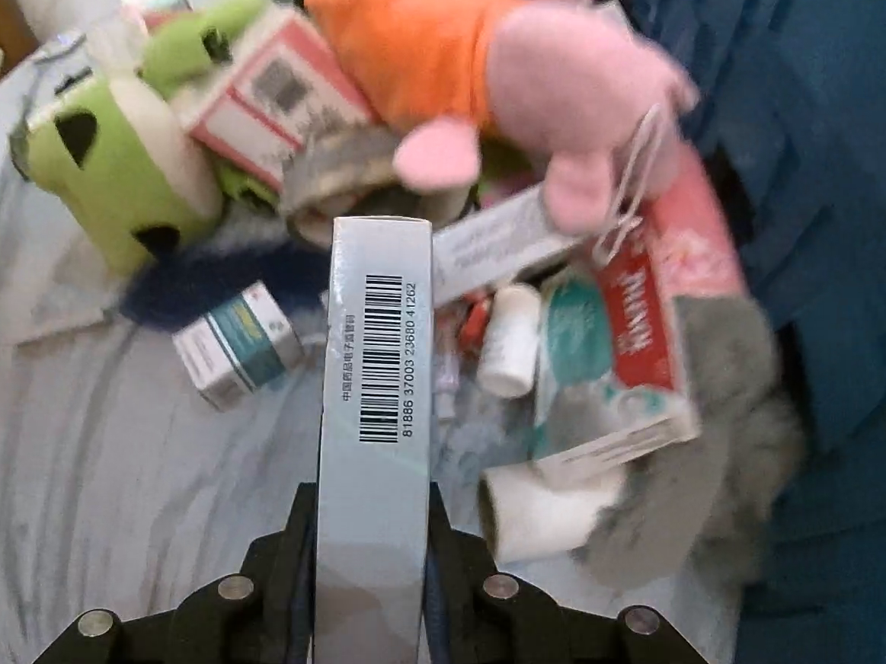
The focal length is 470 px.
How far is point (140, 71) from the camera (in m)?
0.215
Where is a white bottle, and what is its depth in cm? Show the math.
Location: (511, 341)
Edges: (503, 398), (518, 283)
Span in pixels = sqrt((518 - 503)^2 + (398 - 283)^2) = 116 px
True span: about 5.6 cm
Distance = focal length * true span / span in pixels = 470 * 5.6 / 116 = 22.7 cm
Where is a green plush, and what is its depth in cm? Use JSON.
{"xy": [119, 173], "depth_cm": 20.9}
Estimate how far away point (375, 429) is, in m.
0.097
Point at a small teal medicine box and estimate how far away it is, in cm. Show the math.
Location: (241, 349)
Edges: (192, 377), (286, 317)
Span in pixels = sqrt((286 - 192)^2 + (377 - 317)^2) = 112 px
True span: about 5.7 cm
Distance = focal length * true span / span in pixels = 470 * 5.7 / 112 = 23.9 cm
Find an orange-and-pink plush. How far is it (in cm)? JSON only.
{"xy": [492, 44], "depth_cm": 14.9}
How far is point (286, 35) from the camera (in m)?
0.188
